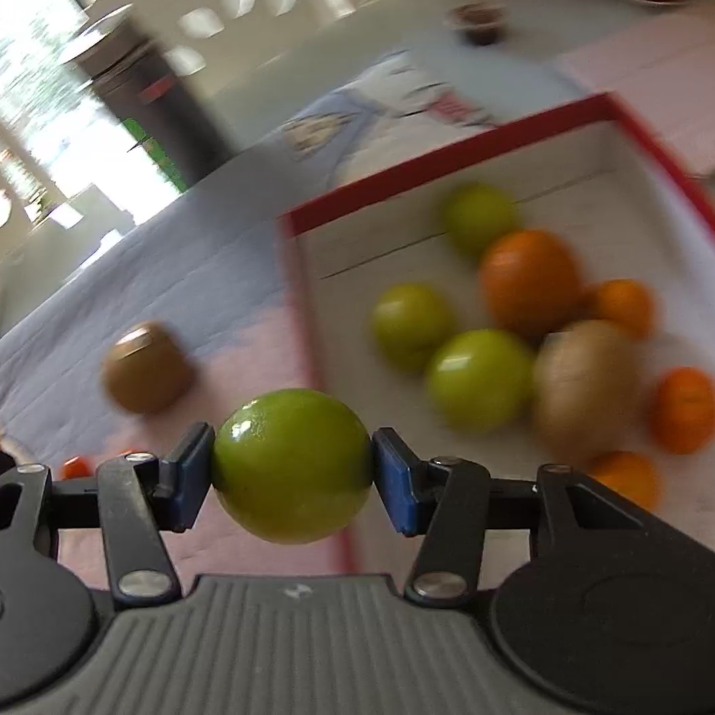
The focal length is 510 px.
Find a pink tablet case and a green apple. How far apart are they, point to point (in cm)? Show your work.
Pink tablet case: pixel (689, 91), depth ≈ 28.7 cm
Green apple: pixel (292, 457), depth ≈ 11.4 cm
Gap in the image plane ≈ 38.9 cm
Depth gap = 28.7 − 11.4 = 17.3 cm
Straight-line distance = √(gap in the image plane² + depth gap²) = √(38.9² + 17.3²) = 42.6 cm
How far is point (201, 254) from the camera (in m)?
0.40
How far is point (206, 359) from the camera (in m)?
0.34
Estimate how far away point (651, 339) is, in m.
0.22
